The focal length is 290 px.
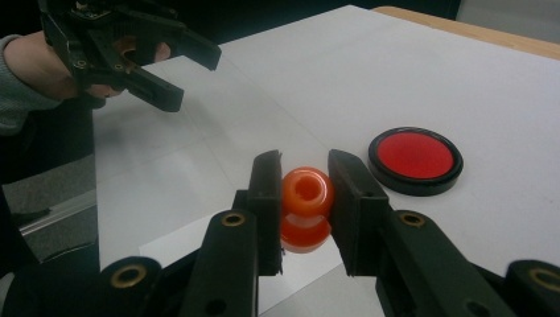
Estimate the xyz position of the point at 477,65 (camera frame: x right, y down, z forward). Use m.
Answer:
(0.238, -0.112, 0.340)

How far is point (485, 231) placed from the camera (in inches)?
7.20

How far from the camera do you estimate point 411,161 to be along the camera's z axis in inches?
8.71

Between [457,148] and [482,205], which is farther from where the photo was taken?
[457,148]

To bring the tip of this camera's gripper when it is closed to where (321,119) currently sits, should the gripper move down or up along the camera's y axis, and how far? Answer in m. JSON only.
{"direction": "up", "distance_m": 0.050}

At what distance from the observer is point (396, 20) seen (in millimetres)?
483

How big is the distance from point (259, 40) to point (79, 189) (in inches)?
49.99

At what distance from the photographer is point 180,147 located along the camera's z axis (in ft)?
0.963

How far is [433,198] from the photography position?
0.679 feet

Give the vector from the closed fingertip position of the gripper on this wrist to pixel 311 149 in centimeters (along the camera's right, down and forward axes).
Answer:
(2.1, -1.7, 15.4)

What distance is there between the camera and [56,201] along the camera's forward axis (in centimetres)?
128.1

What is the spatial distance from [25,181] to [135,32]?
63.97 inches

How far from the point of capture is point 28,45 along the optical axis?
23.3 cm

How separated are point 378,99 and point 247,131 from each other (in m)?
0.147

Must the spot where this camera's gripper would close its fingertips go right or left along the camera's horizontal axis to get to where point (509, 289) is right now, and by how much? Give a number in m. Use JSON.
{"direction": "right", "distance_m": 0.038}

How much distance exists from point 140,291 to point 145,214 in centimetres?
19.8

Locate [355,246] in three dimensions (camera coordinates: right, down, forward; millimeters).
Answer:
(21, 24, 78)

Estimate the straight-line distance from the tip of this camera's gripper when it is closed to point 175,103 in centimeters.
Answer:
14.3

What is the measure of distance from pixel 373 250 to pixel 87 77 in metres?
0.210

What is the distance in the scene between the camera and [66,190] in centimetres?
132.7

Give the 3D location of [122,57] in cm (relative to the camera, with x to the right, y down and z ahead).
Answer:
(-11.6, -7.6, 21.1)

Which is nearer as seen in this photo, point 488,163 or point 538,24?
point 488,163

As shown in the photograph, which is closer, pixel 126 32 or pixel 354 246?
pixel 354 246

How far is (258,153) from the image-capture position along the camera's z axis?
0.890 ft

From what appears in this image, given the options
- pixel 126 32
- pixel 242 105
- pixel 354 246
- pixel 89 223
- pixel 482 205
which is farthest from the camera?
pixel 89 223

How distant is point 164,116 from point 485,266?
13.08 inches

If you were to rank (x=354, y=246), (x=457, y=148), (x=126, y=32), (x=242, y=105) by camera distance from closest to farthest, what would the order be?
(x=354, y=246) → (x=457, y=148) → (x=126, y=32) → (x=242, y=105)
